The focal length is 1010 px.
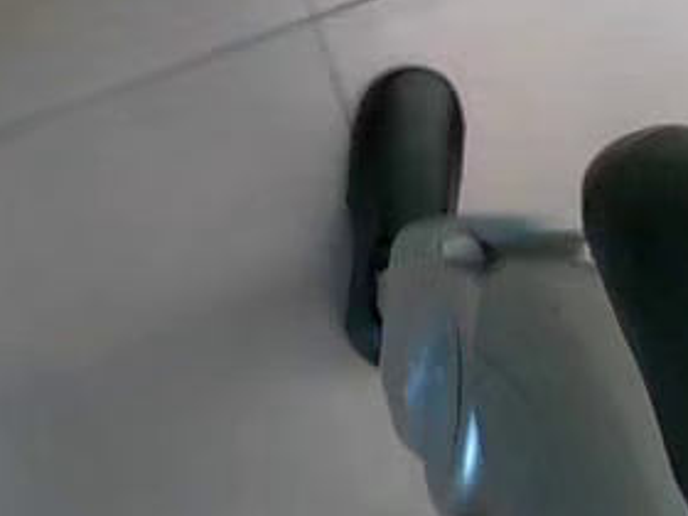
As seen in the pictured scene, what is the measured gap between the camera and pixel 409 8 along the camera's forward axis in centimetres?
61.5

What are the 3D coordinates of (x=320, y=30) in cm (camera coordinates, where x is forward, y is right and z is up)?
(61.1, -1.4, 14.0)

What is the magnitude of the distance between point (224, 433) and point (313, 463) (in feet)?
0.192

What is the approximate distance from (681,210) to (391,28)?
540 mm

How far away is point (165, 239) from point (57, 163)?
8.1 cm

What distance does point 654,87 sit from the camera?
0.626 metres

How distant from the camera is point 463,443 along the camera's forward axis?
12.22 inches

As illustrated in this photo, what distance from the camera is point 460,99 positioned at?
2.021 ft

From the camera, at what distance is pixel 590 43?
616 mm

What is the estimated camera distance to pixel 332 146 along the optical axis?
608 mm

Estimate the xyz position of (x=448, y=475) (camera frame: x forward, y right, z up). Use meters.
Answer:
(0.322, 0.031, -0.065)

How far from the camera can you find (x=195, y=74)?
1.966 feet

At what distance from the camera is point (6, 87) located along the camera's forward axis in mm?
592

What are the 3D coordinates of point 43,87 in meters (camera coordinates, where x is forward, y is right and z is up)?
(0.596, -0.186, 0.105)

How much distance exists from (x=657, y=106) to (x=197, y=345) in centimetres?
31.6

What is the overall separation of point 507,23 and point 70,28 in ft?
0.880

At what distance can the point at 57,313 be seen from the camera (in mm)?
608
